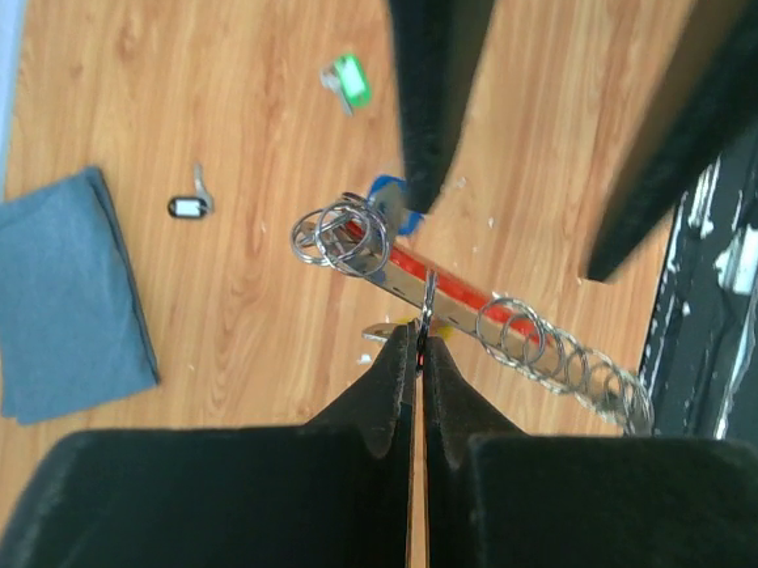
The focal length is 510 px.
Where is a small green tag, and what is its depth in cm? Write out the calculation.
Pixel: (348, 68)
Edges: (344, 55), (361, 107)
Size in pixels = √((361 − 344)² + (107 − 55)²) = 55 px
True size ≈ 5.0 cm
Distance from the camera = focal length × true size ÷ size in pixels = 510 × 5.0 ÷ 55 = 46.4 cm
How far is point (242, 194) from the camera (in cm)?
49.7
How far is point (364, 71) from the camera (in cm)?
45.8
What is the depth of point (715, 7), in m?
0.068
